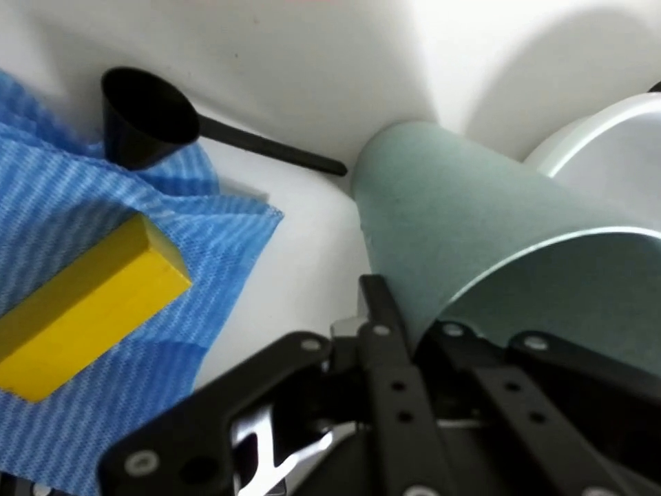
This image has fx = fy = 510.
Can you tell me whether the blue cup seen at (438, 200) or the white bowl seen at (632, 165) is closer to the camera?
The blue cup.
Guess how far the spot at pixel (529, 156) is from the lens. I need it in cm. A rough figure will do.
Approx. 28 cm.
Taking 20 cm as the threshold, is the spot at pixel (244, 340) beyond it from the camera?
Yes.
What's the camera depth reading for the spot at pixel (469, 448)? I need it in cm. A rough figure will do.
Approx. 9 cm.
